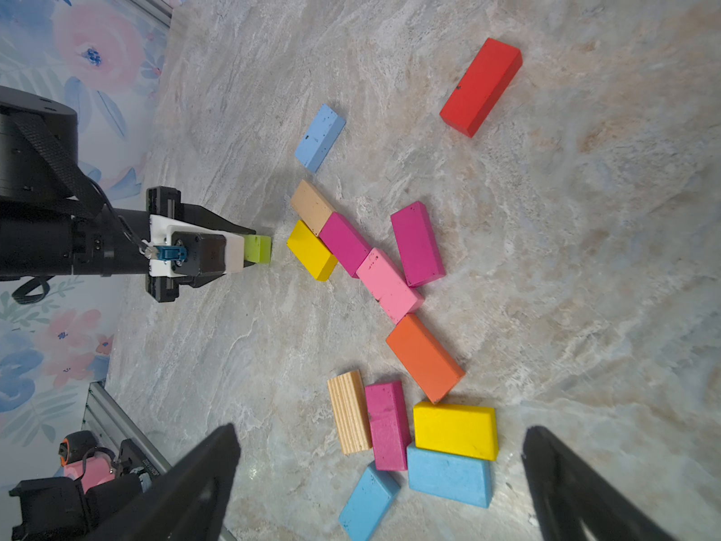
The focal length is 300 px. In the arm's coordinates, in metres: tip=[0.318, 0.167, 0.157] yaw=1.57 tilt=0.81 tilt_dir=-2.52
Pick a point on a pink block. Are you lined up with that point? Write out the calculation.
Pink block: pixel (400, 299)
Spot straight below the gripper: (492, 377)
Gap right in the picture ~ -0.066 m
Gap up in the picture ~ 0.054 m
Picture right, in the arm's axes = (cos(yaw), sin(yaw)) = (cos(1.57), sin(1.57)) = (0.001, 1.000)
Picture up, in the arm's axes = (-sin(yaw), cos(yaw)) = (-1.000, 0.001)
Move = gap right * picture right + gap up * picture up = -0.066 * (0.001, 1.000) + 0.054 * (-1.000, 0.001) = (-0.054, -0.066) m
New position = tip + move = (0.318, 0.167) + (-0.054, -0.066) = (0.264, 0.101) m
Distance to move = sqrt((-0.054)**2 + (-0.066)**2) = 0.085 m
Lined up (within 0.02 m)? 0.085 >= 0.02, so no
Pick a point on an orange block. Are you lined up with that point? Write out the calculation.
Orange block: pixel (427, 361)
Spot straight below the gripper: (492, 377)
Gap right in the picture ~ -0.044 m
Gap up in the picture ~ 0.009 m
Picture right, in the arm's axes = (cos(yaw), sin(yaw)) = (cos(1.57), sin(1.57)) = (0.001, 1.000)
Picture up, in the arm's axes = (-sin(yaw), cos(yaw)) = (-1.000, 0.001)
Move = gap right * picture right + gap up * picture up = -0.044 * (0.001, 1.000) + 0.009 * (-1.000, 0.001) = (-0.009, -0.044) m
New position = tip + move = (0.318, 0.167) + (-0.009, -0.044) = (0.309, 0.123) m
Distance to move = sqrt((-0.009)**2 + (-0.044)**2) = 0.045 m
Lined up (within 0.02 m)? 0.045 >= 0.02, so no
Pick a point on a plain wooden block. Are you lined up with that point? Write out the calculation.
Plain wooden block: pixel (346, 386)
Spot straight below the gripper: (492, 377)
Gap right in the picture ~ -0.122 m
Gap up in the picture ~ -0.016 m
Picture right, in the arm's axes = (cos(yaw), sin(yaw)) = (cos(1.57), sin(1.57)) = (0.001, 1.000)
Picture up, in the arm's axes = (-sin(yaw), cos(yaw)) = (-1.000, 0.001)
Move = gap right * picture right + gap up * picture up = -0.122 * (0.001, 1.000) + (-0.016) * (-1.000, 0.001) = (0.016, -0.122) m
New position = tip + move = (0.318, 0.167) + (0.016, -0.122) = (0.334, 0.045) m
Distance to move = sqrt(0.016**2 + (-0.122)**2) = 0.123 m
Lined up (within 0.02 m)? 0.123 >= 0.02, so no
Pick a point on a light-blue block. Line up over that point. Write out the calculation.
Light-blue block: pixel (325, 128)
Spot straight below the gripper: (492, 377)
Gap right in the picture ~ -0.153 m
Gap up in the picture ~ 0.222 m
Picture right, in the arm's axes = (cos(yaw), sin(yaw)) = (cos(1.57), sin(1.57)) = (0.001, 1.000)
Picture up, in the arm's axes = (-sin(yaw), cos(yaw)) = (-1.000, 0.001)
Move = gap right * picture right + gap up * picture up = -0.153 * (0.001, 1.000) + 0.222 * (-1.000, 0.001) = (-0.222, -0.153) m
New position = tip + move = (0.318, 0.167) + (-0.222, -0.153) = (0.096, 0.014) m
Distance to move = sqrt((-0.222)**2 + (-0.153)**2) = 0.270 m
Already lined up (within 0.02 m)? 0.270 >= 0.02, so no
